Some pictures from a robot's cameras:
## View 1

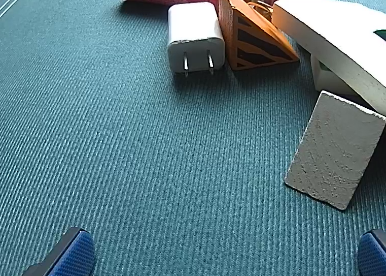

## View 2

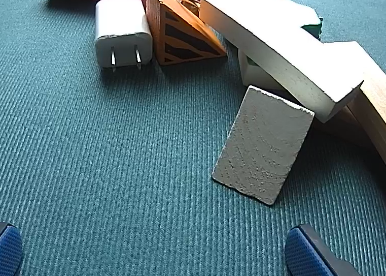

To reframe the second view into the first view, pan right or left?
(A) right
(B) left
B
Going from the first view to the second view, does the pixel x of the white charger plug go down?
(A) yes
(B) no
A
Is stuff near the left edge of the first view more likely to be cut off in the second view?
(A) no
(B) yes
B
